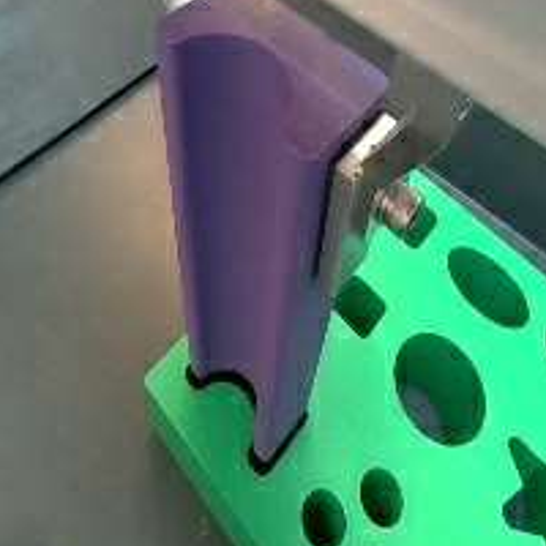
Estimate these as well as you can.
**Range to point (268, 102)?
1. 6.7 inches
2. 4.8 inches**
2

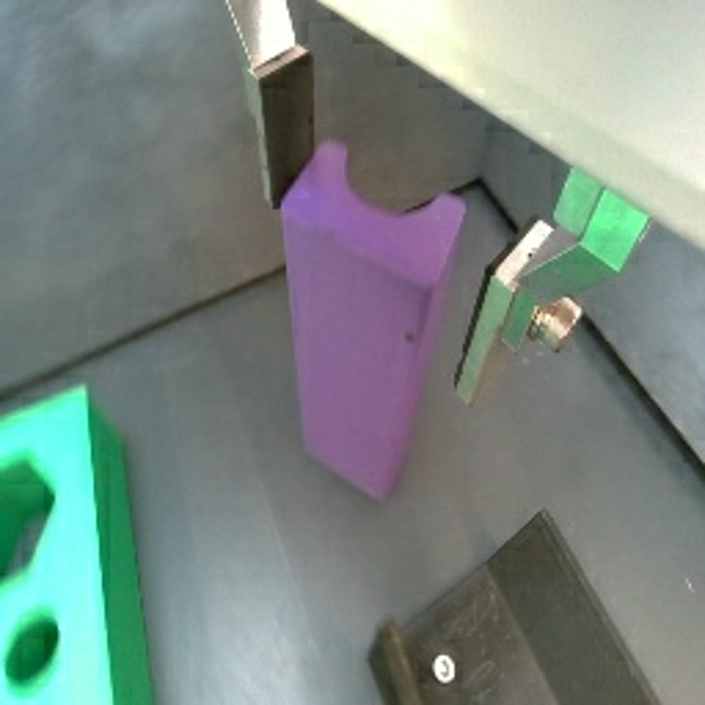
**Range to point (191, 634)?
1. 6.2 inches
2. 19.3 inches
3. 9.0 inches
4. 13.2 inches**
3

